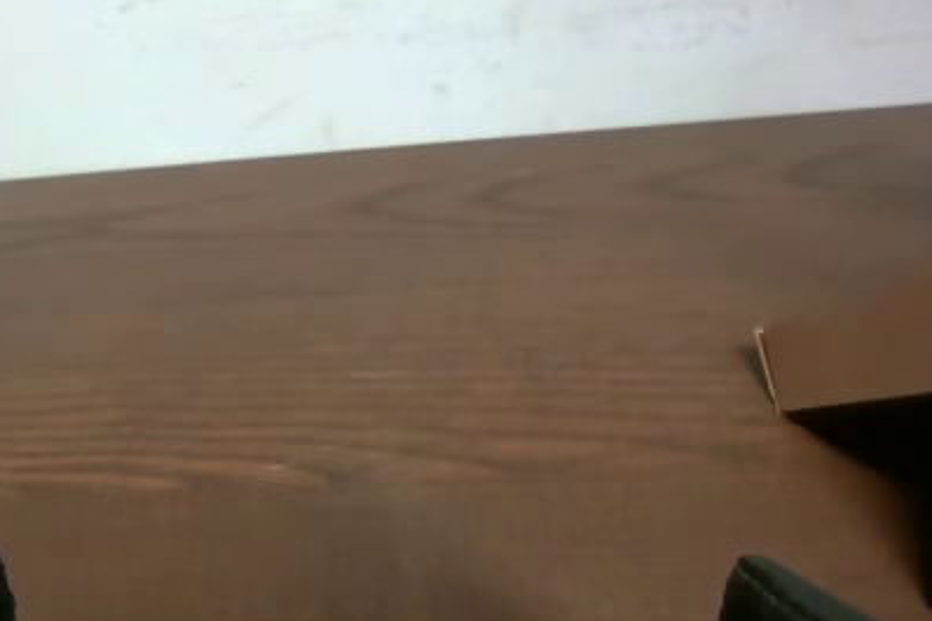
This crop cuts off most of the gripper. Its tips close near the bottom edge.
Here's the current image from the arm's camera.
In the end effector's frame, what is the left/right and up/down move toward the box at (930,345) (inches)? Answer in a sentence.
Shift 6.9 inches to the right and 1.4 inches down.
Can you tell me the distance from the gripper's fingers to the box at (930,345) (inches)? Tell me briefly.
Around 8.8 inches to the box at (930,345).
